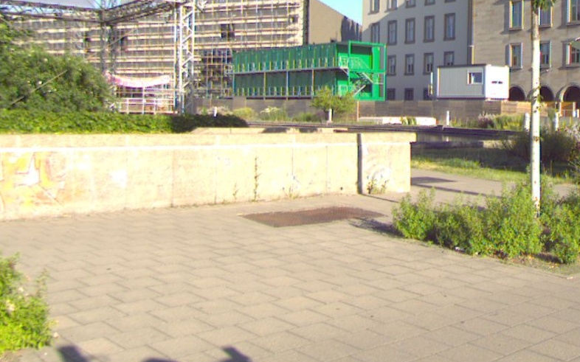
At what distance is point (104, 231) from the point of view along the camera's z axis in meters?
7.86

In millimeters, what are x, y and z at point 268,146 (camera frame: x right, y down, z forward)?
(-280, -476, 10566)

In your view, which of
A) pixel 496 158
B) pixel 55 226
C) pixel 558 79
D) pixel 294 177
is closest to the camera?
pixel 55 226

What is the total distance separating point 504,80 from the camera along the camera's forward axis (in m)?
61.4

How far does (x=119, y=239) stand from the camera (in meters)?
7.50

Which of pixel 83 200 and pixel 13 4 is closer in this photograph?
pixel 83 200

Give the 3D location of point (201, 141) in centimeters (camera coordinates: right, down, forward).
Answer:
(-114, -52, 999)

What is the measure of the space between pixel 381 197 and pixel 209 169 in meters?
2.52

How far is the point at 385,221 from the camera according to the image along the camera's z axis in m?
8.82

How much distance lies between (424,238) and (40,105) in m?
10.3

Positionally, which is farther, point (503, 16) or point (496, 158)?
point (503, 16)

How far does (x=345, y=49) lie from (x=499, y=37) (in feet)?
52.7

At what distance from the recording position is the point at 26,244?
7.30m

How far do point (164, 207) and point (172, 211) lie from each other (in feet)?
1.19

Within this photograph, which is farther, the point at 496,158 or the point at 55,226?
the point at 496,158

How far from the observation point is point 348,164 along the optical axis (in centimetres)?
1135

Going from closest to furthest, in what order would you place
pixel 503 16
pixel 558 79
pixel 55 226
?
pixel 55 226 → pixel 558 79 → pixel 503 16

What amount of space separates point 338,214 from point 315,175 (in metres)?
1.82

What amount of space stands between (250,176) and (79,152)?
7.65ft

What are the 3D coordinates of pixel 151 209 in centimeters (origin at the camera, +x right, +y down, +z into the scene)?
(-164, 32, 936)

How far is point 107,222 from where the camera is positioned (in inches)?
336

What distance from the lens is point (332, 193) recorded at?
1108cm

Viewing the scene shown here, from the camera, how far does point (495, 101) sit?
189 ft
